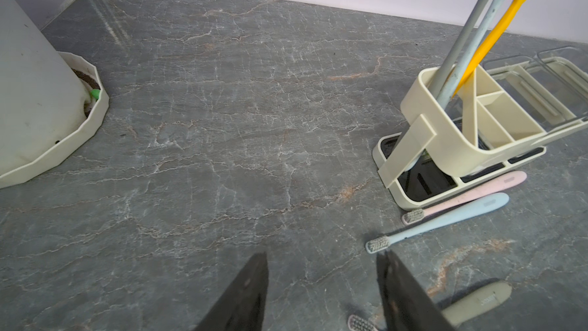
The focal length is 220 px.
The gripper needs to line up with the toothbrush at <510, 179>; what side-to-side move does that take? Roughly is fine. Close to 0.23 m to the right.
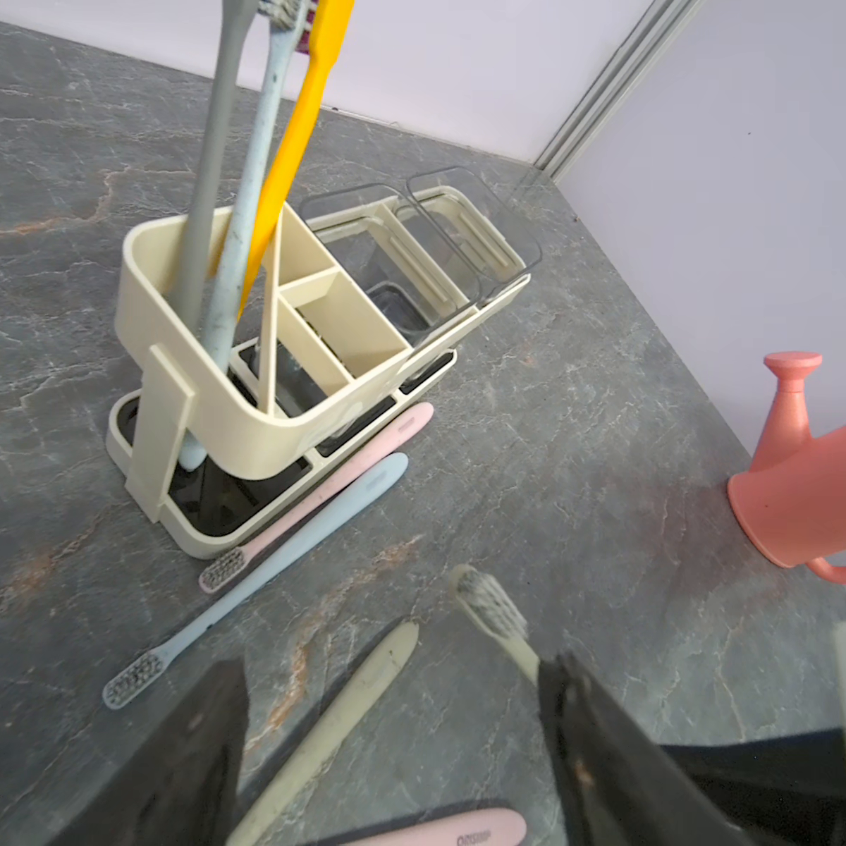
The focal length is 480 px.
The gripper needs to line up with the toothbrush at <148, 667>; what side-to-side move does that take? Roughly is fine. Close to 0.09 m to the left.
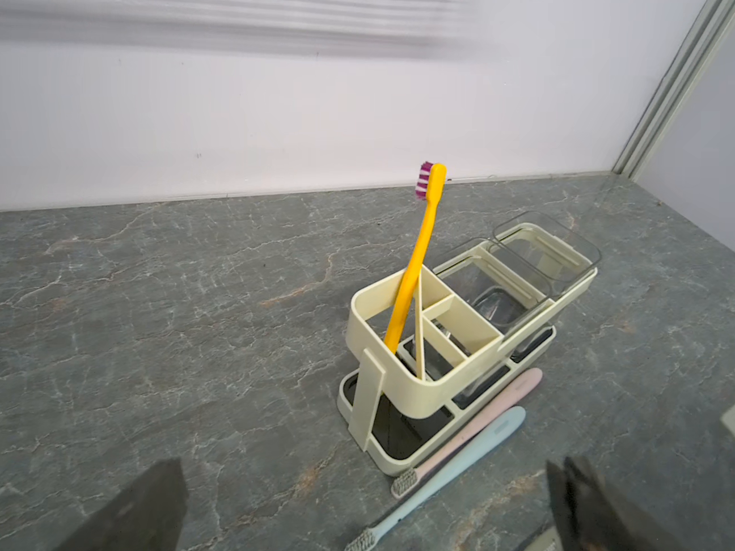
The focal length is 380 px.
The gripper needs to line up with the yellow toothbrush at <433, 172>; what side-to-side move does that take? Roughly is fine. Close to 0.05 m to the right.
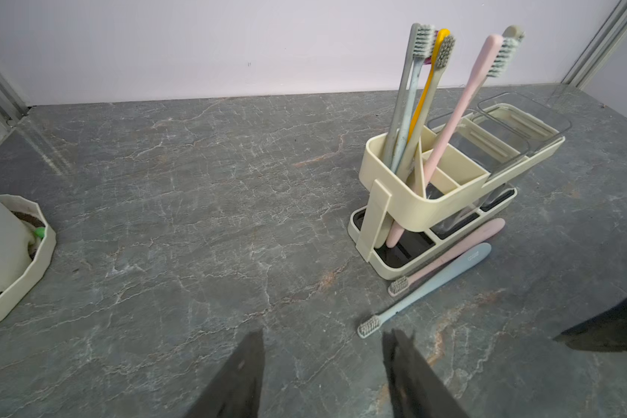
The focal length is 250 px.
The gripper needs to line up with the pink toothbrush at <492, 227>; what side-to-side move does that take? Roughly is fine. Close to 0.21 m to the right.
